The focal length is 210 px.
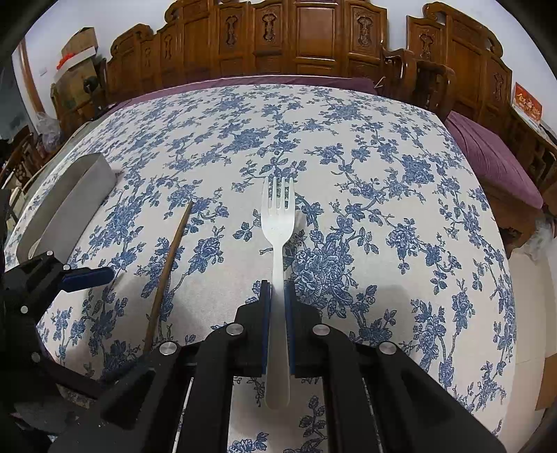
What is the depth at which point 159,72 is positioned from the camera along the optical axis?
3.237 ft

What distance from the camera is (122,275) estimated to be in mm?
166

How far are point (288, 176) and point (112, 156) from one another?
0.366 metres

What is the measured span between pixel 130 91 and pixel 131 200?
68.12 inches

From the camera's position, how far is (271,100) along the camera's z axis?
0.365m

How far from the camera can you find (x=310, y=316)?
0.299 ft

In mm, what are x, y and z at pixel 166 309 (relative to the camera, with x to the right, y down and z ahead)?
(-89, 59, 148)

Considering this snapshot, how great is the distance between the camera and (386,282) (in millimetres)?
149

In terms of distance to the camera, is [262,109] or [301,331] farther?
[262,109]

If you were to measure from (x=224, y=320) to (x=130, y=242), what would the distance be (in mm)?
137

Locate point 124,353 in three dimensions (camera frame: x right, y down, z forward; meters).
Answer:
(-0.126, 0.098, 0.124)

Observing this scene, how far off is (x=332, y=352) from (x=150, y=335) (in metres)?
0.144

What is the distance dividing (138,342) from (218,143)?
0.262 meters

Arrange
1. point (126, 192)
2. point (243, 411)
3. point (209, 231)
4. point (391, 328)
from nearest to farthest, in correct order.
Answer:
point (243, 411) → point (391, 328) → point (209, 231) → point (126, 192)

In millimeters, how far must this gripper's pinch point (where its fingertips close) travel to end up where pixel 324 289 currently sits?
40

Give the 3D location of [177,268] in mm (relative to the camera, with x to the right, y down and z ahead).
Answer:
(-86, 28, 168)

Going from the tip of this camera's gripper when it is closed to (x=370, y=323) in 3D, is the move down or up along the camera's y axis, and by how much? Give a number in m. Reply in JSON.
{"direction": "down", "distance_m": 0.026}

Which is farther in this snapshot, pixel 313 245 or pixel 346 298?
pixel 313 245

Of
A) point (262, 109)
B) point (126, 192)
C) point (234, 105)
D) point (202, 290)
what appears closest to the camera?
point (202, 290)

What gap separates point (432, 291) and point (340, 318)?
0.280 ft

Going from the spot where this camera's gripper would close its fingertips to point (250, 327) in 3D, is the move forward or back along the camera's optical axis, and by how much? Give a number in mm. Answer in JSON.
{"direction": "back", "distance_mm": 47}

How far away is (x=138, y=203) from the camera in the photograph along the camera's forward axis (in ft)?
0.726

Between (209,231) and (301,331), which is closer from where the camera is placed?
(301,331)

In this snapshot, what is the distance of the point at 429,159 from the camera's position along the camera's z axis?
0.238m

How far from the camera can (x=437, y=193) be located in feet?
0.655

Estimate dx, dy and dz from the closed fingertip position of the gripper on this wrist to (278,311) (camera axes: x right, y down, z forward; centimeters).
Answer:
(-0.1, 0.6, -1.4)

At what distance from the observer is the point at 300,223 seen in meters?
0.186
